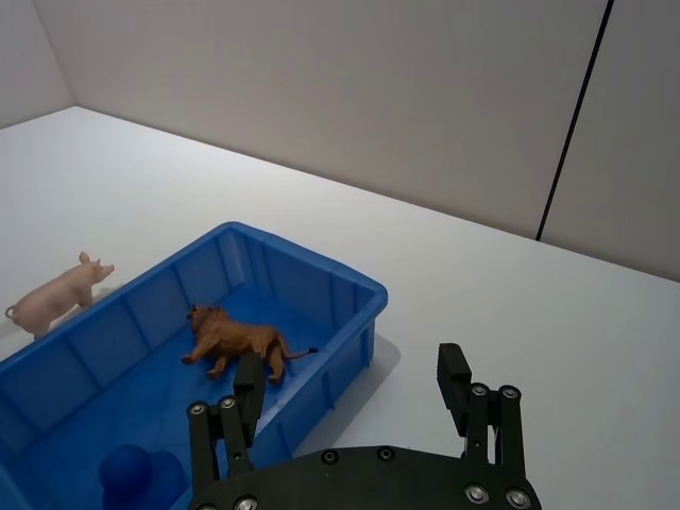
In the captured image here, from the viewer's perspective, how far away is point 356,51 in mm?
477

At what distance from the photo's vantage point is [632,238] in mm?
416

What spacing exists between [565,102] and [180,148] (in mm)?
569

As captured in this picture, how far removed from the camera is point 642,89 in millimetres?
348

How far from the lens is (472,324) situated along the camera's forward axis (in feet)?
1.24

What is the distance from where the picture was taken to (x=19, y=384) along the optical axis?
0.28 metres

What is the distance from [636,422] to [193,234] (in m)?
0.47

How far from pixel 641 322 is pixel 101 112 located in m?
0.96

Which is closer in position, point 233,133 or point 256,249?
point 256,249

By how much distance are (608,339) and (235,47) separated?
1.838 feet

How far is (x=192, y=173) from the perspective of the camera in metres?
0.63

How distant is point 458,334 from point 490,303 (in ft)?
0.17

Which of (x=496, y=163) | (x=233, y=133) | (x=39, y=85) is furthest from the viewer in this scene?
(x=39, y=85)

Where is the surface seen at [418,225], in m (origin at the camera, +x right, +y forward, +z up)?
(0.094, 0.498, 0.036)

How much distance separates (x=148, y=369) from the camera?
347mm

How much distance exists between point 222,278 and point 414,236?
0.720 feet

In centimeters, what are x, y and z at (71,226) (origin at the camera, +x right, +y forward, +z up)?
(-34.5, 53.6, 3.7)

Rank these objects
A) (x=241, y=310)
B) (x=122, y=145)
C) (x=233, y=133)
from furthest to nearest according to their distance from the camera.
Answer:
(x=122, y=145) → (x=233, y=133) → (x=241, y=310)

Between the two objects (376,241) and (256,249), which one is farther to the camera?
(376,241)

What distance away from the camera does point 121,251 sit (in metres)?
0.49

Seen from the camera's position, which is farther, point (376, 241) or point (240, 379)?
point (376, 241)

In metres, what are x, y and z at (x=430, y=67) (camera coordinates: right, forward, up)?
(0.097, 0.438, 0.198)

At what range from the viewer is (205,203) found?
22.21 inches
